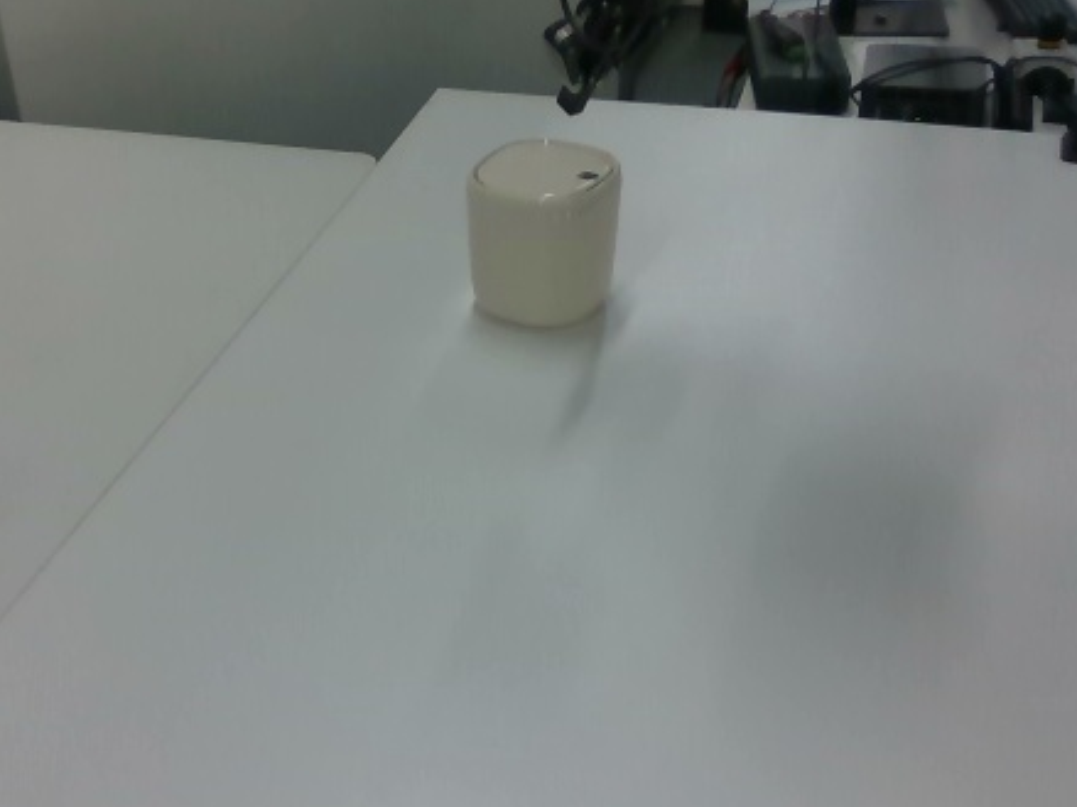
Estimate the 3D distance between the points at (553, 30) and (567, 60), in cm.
2.7
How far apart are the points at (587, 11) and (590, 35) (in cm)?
2.1
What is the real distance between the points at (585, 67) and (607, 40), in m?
0.038
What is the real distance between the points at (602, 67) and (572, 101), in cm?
4.0
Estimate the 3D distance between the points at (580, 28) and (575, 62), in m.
0.031
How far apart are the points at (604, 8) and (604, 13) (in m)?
0.004
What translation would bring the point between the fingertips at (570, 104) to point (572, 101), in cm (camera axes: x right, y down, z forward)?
0.0, 0.2, -1.7
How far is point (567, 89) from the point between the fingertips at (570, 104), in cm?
2.4
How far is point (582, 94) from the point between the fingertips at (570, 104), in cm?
2.6
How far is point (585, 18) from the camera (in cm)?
119.6
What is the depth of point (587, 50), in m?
1.238
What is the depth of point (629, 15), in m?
1.214
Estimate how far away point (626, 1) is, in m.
1.168
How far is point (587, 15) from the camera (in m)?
1.194
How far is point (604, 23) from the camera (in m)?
1.200
